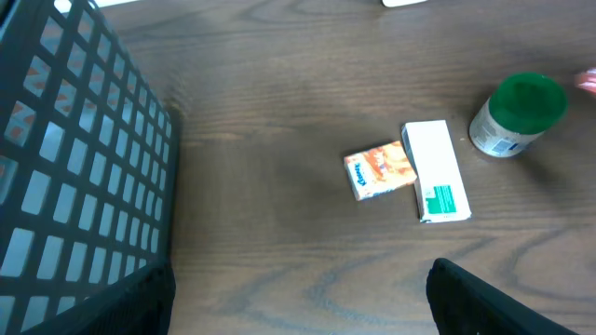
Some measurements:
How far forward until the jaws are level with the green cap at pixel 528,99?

244 millimetres

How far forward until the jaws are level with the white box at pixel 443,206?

217 millimetres

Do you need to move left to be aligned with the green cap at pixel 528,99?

no

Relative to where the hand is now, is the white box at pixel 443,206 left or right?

right

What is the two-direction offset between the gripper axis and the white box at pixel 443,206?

right by 162 millimetres and down by 117 millimetres

